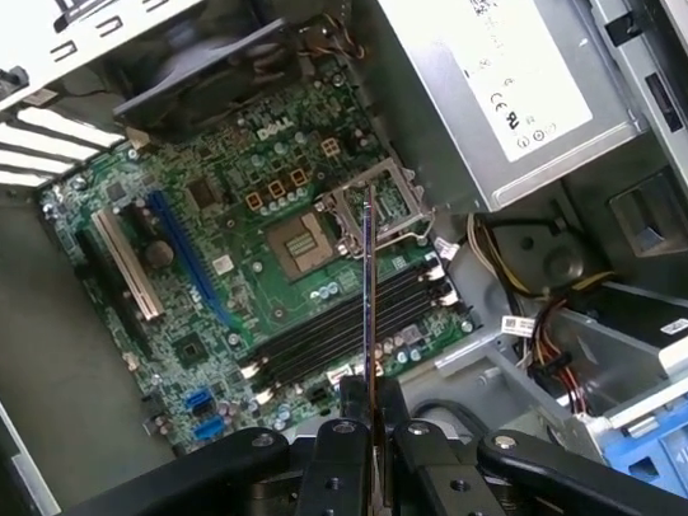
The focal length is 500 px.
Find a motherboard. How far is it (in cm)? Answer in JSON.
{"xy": [213, 244], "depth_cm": 37.1}
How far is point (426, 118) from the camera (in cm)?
24.7
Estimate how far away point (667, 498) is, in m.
0.087
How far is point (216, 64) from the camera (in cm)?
24.2
